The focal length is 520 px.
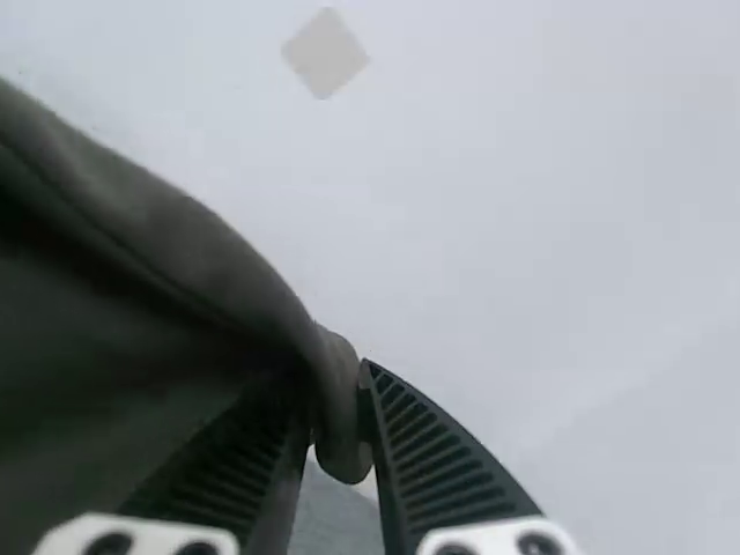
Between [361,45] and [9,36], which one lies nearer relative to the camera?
[361,45]

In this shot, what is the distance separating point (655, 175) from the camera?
0.408 metres

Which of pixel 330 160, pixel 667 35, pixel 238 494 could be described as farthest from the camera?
pixel 330 160

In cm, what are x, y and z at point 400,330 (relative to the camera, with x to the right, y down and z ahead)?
(1.8, 4.9, 48.8)

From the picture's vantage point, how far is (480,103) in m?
0.417

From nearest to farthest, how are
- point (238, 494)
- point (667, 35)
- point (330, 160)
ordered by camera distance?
point (238, 494)
point (667, 35)
point (330, 160)

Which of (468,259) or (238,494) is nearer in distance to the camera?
(238,494)

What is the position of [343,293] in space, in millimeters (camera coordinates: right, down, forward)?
(-35, 14, 488)

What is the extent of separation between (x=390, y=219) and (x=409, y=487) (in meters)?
0.381

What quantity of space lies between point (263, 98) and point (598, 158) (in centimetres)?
28.2

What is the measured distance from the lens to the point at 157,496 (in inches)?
3.11

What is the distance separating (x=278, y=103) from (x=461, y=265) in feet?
0.696

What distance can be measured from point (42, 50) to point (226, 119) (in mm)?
186

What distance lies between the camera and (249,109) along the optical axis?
0.456 meters

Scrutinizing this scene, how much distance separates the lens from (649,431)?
471mm

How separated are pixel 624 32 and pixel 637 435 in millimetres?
339

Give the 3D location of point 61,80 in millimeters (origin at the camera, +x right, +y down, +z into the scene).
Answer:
(-294, -182, 479)

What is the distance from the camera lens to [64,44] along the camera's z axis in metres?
0.469

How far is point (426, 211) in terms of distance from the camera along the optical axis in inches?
17.76

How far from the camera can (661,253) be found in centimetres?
42.4

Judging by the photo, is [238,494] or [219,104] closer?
[238,494]

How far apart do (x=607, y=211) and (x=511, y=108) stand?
114 millimetres

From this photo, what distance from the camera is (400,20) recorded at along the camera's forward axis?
41.2 centimetres
